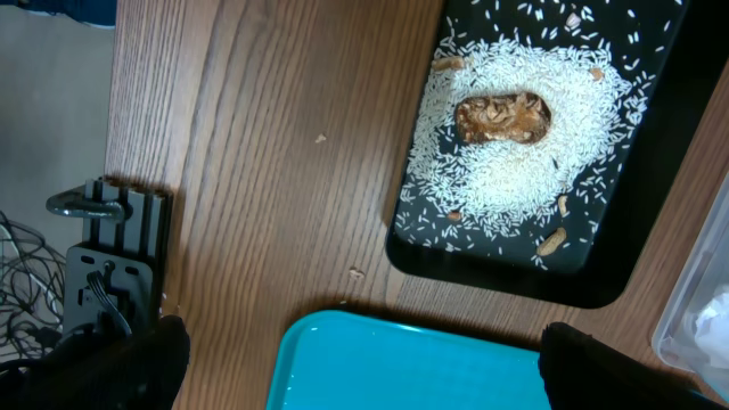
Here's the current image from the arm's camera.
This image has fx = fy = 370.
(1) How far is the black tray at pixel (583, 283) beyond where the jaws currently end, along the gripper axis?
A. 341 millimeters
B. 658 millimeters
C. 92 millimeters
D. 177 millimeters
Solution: D
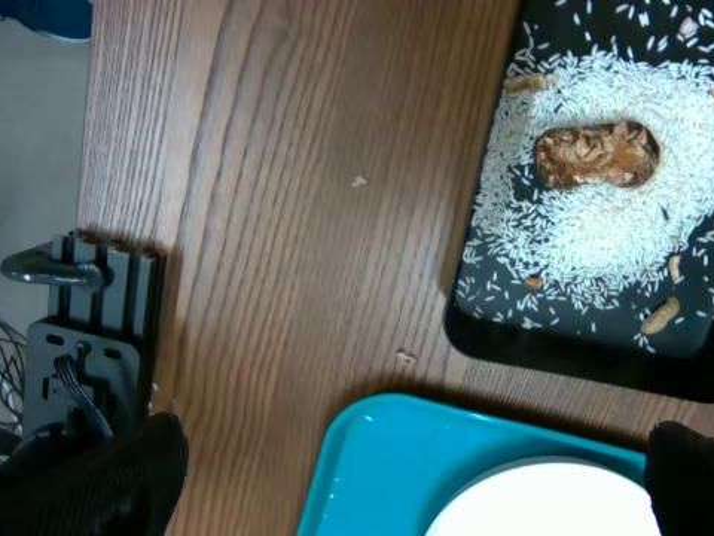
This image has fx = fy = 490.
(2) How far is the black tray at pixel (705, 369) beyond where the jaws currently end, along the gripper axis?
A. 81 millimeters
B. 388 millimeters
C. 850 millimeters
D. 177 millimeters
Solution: D
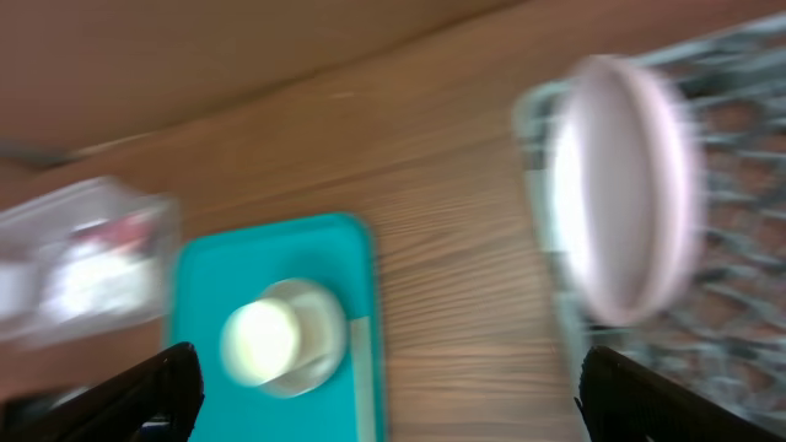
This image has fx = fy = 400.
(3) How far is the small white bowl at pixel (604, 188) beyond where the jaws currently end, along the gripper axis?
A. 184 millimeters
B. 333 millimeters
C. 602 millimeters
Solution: A
